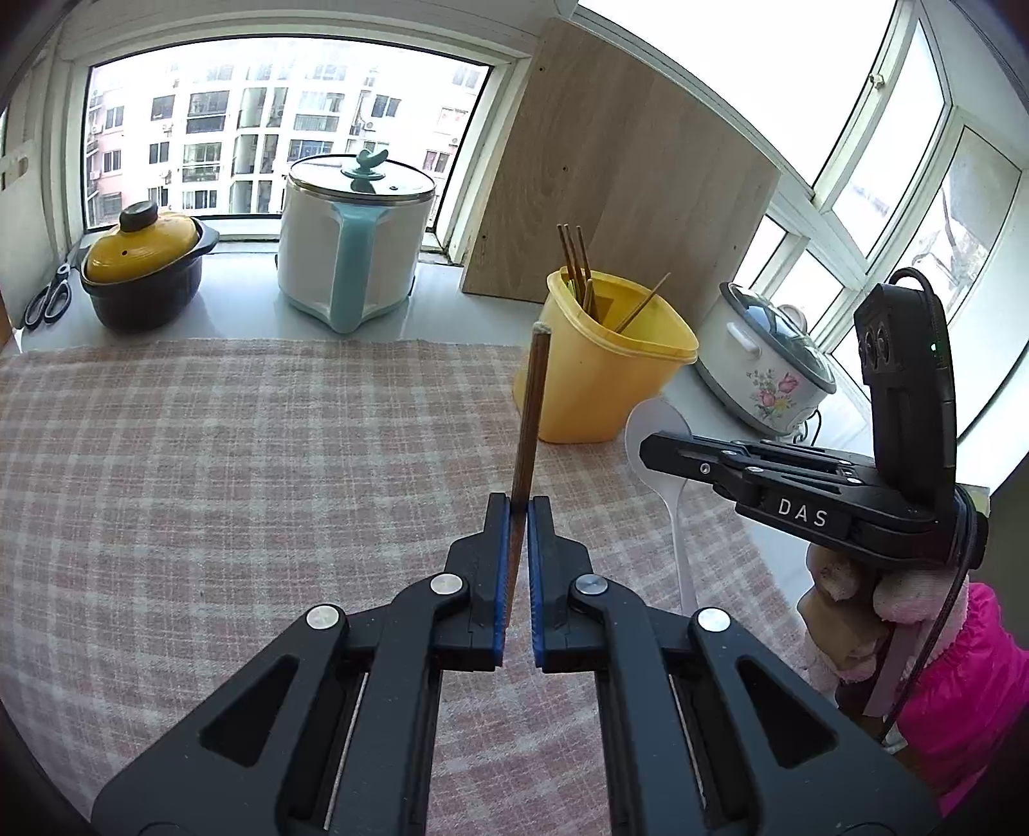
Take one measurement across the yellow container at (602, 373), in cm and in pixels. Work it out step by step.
True span ≈ 16.0 cm
Edge pixels: (618, 432), (619, 277)
Span in pixels = √((619 - 618)² + (432 - 277)²) = 155 px
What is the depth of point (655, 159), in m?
0.487
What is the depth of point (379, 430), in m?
0.325
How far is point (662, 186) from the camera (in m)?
0.520
